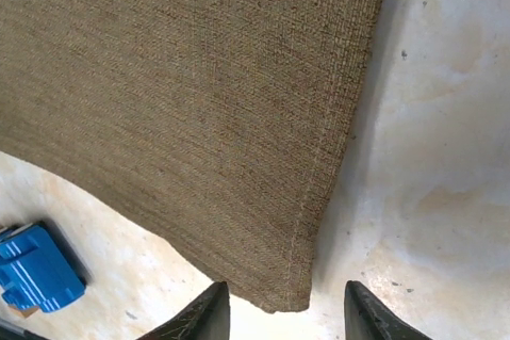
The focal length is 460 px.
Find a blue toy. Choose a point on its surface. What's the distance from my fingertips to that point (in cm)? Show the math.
Where the fingertips would meet: at (287, 289), depth ≈ 14.9 cm
Blue toy: at (31, 271), depth ≈ 28.9 cm
Ahead = object depth − fingertip depth = 28.9 − 14.9 = 14.0 cm
Right of the fingertips ≈ -16.6 cm
Down from the fingertips ≈ 0.8 cm
Total distance = √(ahead² + right² + down²) = √(14.0² + (-16.6)² + 0.8²) = 21.7 cm
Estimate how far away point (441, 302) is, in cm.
15.9
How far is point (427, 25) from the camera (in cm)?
11.4
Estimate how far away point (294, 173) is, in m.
0.156
